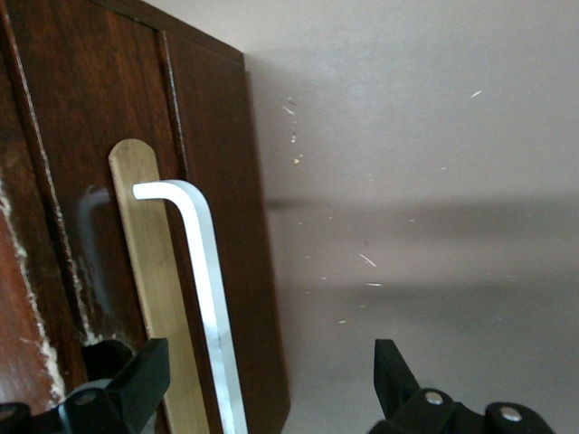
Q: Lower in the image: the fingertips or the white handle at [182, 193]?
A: In the image, the fingertips appear lower than the white handle at [182, 193].
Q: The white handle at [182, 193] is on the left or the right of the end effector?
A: Left, no doubt.
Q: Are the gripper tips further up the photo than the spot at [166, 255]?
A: No.
